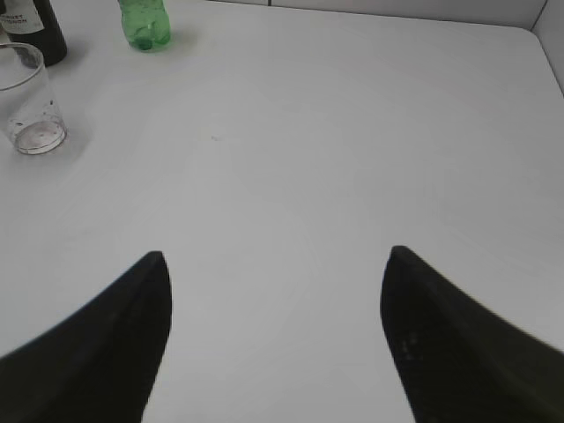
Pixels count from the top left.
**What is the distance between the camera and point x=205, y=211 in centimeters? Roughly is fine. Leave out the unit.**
40

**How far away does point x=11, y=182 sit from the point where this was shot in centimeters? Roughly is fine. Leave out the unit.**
42

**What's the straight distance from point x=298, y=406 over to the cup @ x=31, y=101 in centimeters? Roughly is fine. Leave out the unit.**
35

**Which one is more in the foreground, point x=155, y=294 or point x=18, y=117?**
point x=155, y=294

